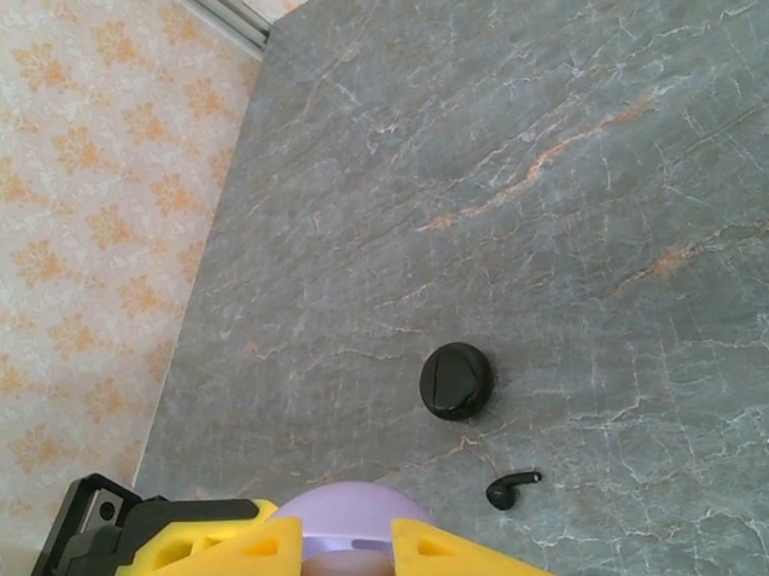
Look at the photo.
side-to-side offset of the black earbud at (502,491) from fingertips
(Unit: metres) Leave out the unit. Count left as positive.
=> -0.084
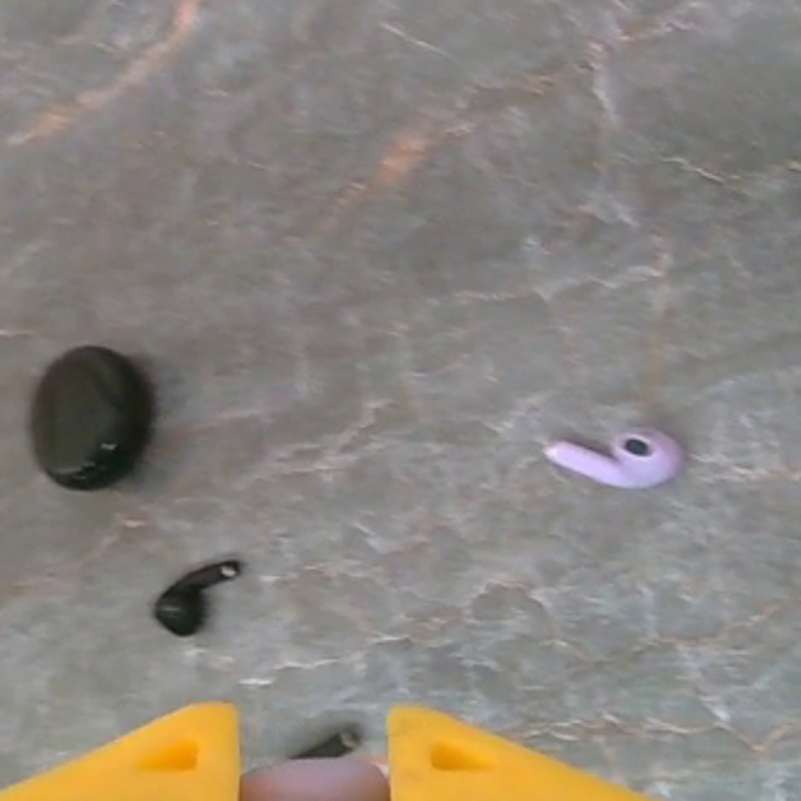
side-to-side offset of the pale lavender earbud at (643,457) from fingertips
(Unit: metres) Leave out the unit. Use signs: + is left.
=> -0.074
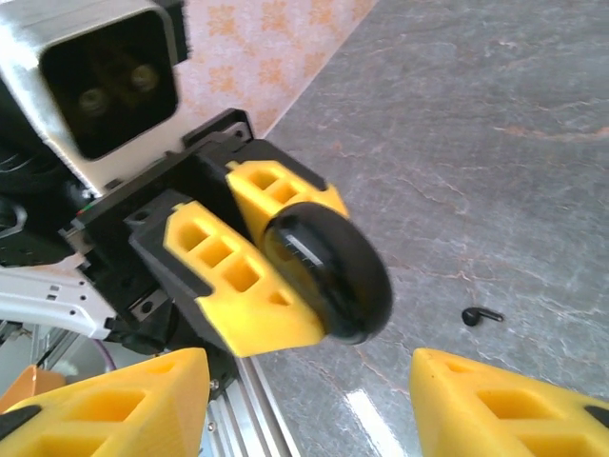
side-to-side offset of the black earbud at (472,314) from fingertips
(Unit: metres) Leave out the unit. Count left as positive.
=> -0.145
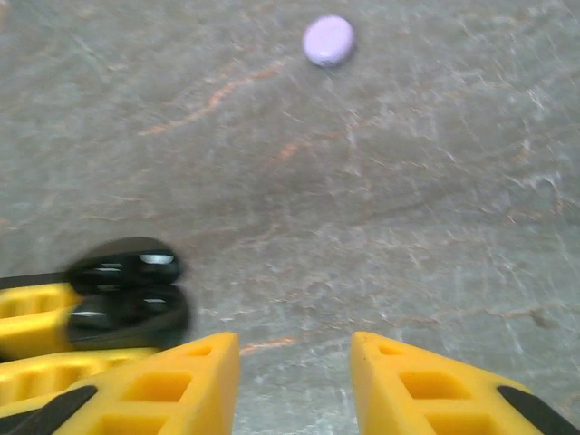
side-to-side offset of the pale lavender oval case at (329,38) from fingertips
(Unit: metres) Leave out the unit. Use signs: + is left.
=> -0.033
